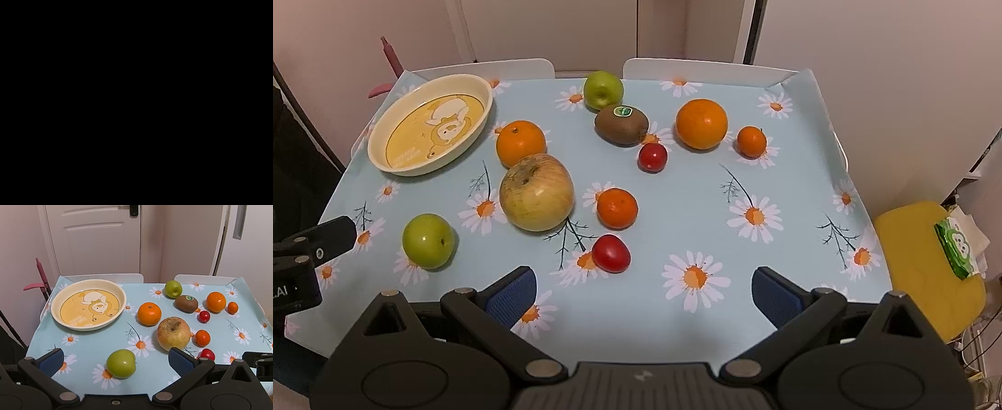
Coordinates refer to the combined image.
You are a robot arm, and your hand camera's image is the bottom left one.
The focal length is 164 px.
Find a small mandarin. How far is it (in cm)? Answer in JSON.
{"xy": [202, 338], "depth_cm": 32.2}
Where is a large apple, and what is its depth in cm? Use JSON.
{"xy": [173, 333], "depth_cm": 30.0}
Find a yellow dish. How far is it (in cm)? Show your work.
Pixel: (57, 303)
Edge pixels: (50, 311), (126, 299)
Span in the image = √((126 − 50)² + (311 − 299)²) = 77 px
Actual span ≈ 19.7 cm
Distance = focal length × actual span ÷ span in the image = 164 × 19.7 ÷ 77 = 42.0 cm
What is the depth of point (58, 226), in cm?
115.7
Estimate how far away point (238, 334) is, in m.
0.349
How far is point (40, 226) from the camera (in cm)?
111.0
